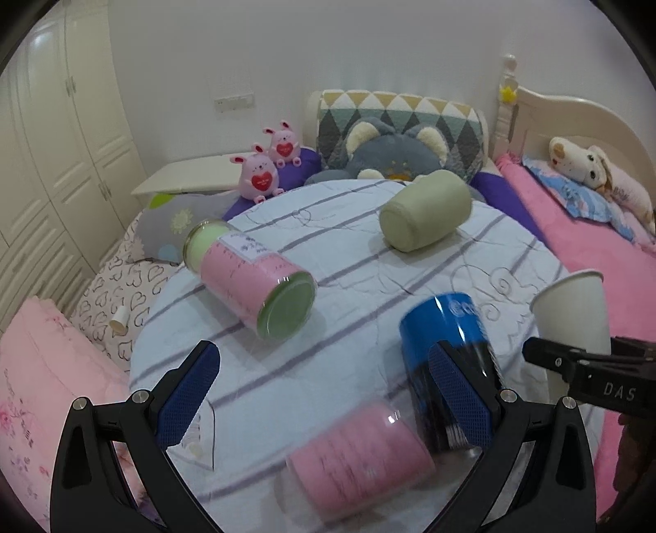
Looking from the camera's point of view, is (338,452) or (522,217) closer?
(338,452)

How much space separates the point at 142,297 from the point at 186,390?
0.98 m

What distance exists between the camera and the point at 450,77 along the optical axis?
72.2 centimetres

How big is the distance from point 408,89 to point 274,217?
0.95 m

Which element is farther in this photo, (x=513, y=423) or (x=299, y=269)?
(x=299, y=269)

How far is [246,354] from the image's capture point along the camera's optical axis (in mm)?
201

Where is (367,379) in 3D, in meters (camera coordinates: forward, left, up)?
(0.182, -0.035, -0.086)

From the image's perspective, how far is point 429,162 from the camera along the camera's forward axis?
2.391 ft

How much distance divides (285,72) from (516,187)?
1.08m

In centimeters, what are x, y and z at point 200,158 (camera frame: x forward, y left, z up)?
(130.2, 74.1, 67.2)

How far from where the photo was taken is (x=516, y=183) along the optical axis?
715 mm

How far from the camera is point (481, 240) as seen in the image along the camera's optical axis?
0.928ft

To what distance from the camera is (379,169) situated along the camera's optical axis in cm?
76.8

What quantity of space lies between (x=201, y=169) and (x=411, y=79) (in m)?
1.12

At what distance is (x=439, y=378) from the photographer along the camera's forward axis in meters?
0.10

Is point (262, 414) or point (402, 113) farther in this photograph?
point (402, 113)

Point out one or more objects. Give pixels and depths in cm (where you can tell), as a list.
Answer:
- blue can (437, 324): 15.1 cm
- pink roll (361, 455): 10.0 cm
- pink bed (595, 254)
- pink-and-green jar (250, 279): 18.0 cm
- green cup (427, 215): 24.4 cm

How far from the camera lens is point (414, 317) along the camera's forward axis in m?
0.17
